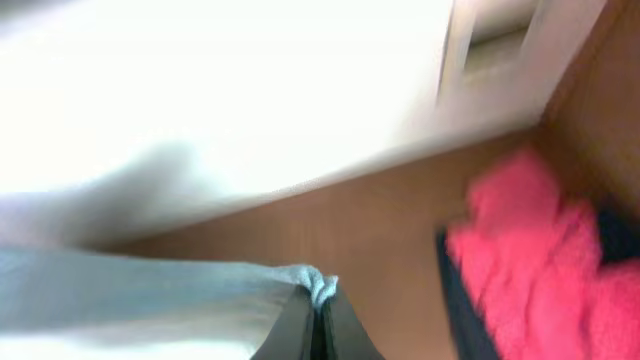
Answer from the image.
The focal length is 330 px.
point (x=59, y=58) depth estimate	32.7 cm.
measured depth of point (x=147, y=238)	62.7 cm.
distance between point (x=600, y=268) and point (x=93, y=40)	67.2 cm.
